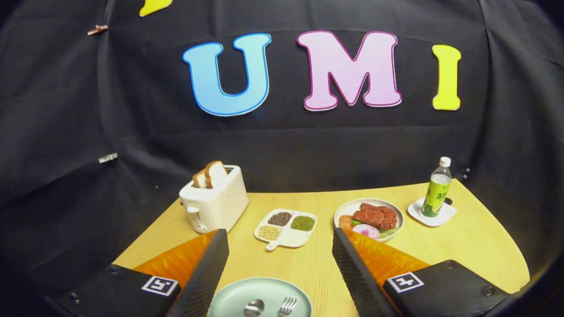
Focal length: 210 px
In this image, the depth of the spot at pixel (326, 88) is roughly 25.7 inches.
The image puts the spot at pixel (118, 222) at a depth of 29.2 inches.
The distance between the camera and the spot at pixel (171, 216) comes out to 27.2 inches.
